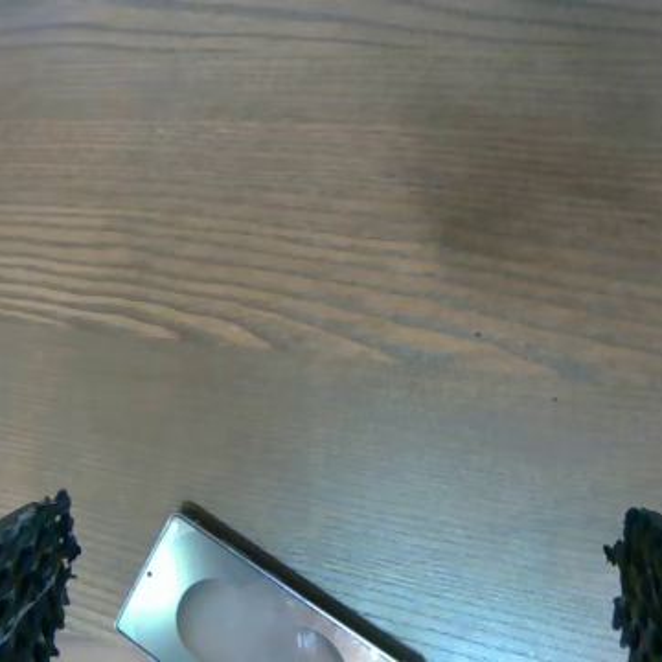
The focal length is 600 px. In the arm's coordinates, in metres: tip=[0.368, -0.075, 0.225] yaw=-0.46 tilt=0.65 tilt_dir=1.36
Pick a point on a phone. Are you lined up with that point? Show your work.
Phone: pixel (245, 607)
Where the gripper would land if it went straight down: (435, 469)
Gap right in the image ≈ -0.105 m
Gap up in the image ≈ -0.077 m
Image right, in the arm's axes = (cos(yaw), sin(yaw)) = (cos(-0.46), sin(-0.46)) = (0.896, -0.444)
Image up, in the arm's axes = (-sin(yaw), cos(yaw)) = (0.444, 0.896)
Move = gap right × image right + gap up × image up = -0.105 × (0.896, -0.444) + (-0.077) × (0.444, 0.896) = (-0.128, -0.022) m
Target = tip + move = (0.368, -0.075) + (-0.128, -0.022) = (0.240, -0.097) m
Distance to move = √((-0.128)² + (-0.022)²) = 0.130 m
Lined up (within 0.02 m)? 0.130 ≥ 0.02, so no
